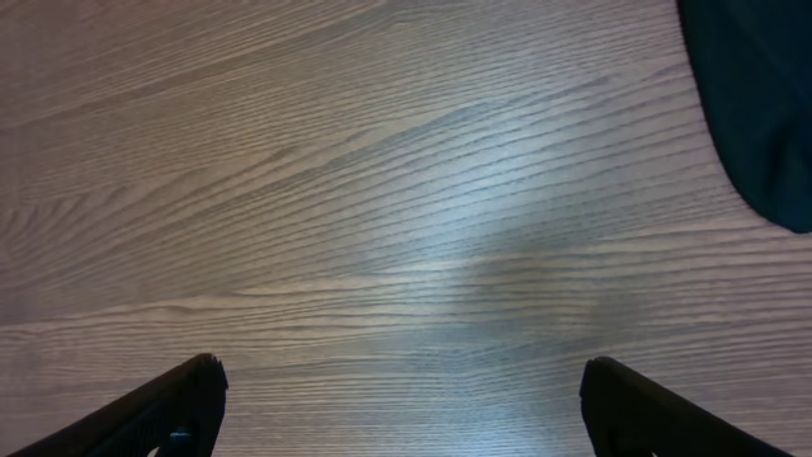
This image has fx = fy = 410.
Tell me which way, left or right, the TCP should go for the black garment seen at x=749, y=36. Right.
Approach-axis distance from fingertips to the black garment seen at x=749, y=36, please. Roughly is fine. Approximately 23 centimetres.
